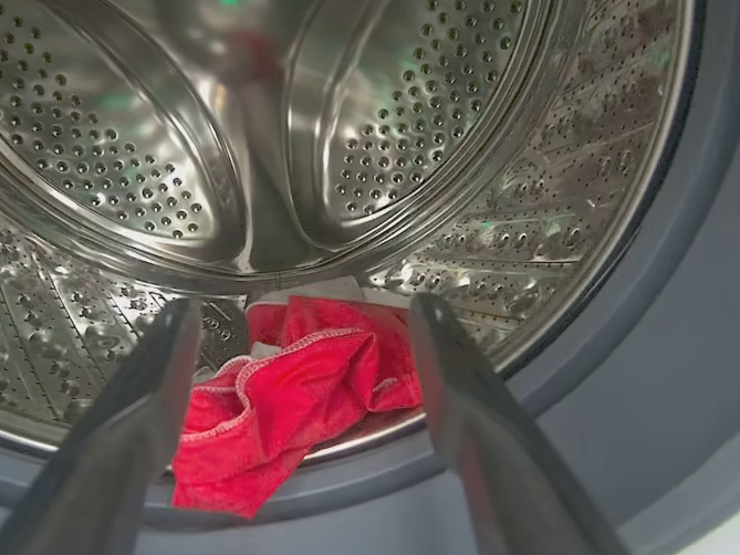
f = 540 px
**distance camera the surface at [333, 514]
A. 8.6 in
B. 2.5 in
C. 4.6 in**
A.

**Give me the range from the camera to the surface at [288, 473].
A. 4.1 in
B. 8.1 in**
B.

**What is the depth value of the surface at [251, 473]?
A. 34.9 in
B. 16.7 in
C. 8.0 in
D. 72.9 in**
C.

**How far away does the surface at [302, 499] sit from the point where this was shot?
A. 42.7 in
B. 25.2 in
C. 8.8 in
D. 14.9 in**
C.

**Which of these is closer to the viewer: the surface at [376, 545] or the surface at [662, 421]?
A. the surface at [662, 421]
B. the surface at [376, 545]**
A.

